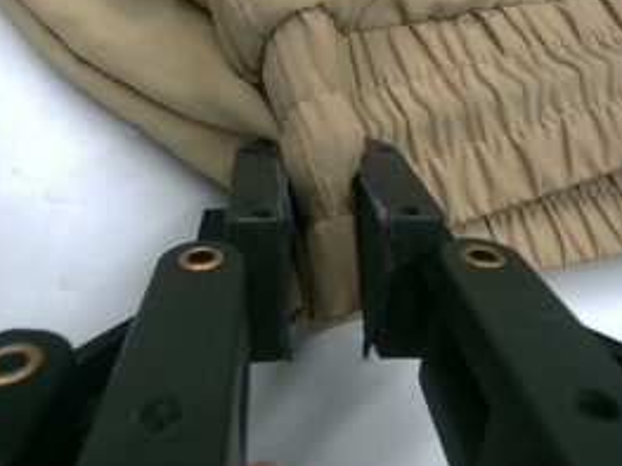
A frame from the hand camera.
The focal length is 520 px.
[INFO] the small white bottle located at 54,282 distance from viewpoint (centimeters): not visible
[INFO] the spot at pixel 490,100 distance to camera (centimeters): 11.1
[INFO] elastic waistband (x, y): 329,183
